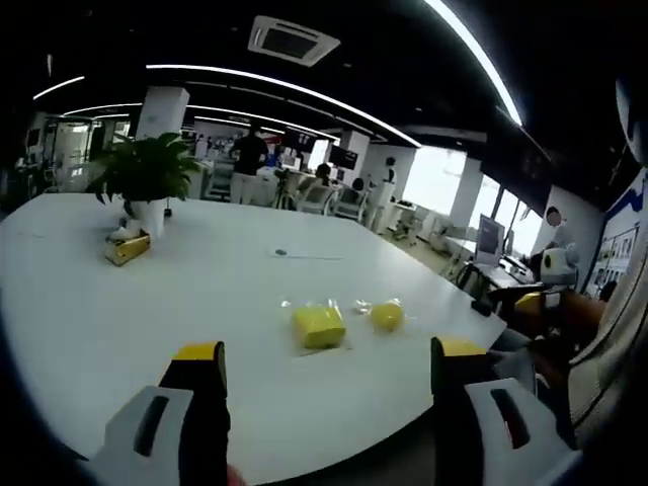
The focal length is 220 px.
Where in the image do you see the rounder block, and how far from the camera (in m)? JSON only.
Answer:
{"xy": [387, 316], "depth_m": 0.451}

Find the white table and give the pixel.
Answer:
(123, 314)

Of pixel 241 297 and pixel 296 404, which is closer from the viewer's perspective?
pixel 296 404

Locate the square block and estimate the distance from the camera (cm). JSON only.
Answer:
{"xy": [319, 326], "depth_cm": 36.1}

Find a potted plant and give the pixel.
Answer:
(147,177)

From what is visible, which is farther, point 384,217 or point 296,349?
point 384,217

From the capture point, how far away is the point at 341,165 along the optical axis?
153.88 inches

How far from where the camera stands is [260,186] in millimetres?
3100

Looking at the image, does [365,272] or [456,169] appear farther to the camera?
[456,169]

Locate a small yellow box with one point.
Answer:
(128, 248)

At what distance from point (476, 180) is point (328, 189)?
3761 millimetres

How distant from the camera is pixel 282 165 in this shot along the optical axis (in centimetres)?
355.3

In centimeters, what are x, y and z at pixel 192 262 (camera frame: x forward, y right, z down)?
(48.2, -35.7, 5.2)

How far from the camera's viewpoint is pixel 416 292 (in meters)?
0.689

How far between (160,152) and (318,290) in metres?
0.586

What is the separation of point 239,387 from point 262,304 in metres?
0.212

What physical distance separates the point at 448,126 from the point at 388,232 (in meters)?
2.934

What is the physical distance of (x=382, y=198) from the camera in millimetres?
3845

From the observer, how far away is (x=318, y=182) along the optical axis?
2.745 metres

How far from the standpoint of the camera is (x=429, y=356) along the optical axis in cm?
39.1

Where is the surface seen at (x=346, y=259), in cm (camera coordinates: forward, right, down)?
(80.3, 6.9, 6.3)

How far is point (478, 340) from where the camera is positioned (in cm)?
46.8
